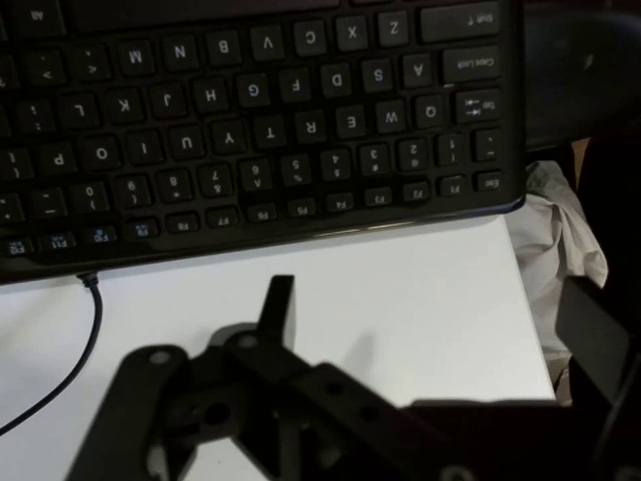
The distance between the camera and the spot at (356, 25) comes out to 8.5 in.
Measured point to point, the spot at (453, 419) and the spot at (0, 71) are 8.8 in apart.
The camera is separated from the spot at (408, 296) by 11.0 in.
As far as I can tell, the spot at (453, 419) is 3.6 in from the camera.
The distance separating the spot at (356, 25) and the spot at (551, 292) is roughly 15.1 in.
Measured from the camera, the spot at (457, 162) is 9.3 in away.
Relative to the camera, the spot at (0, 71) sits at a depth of 8.3 in.
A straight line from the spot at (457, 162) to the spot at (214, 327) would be 6.2 in long.
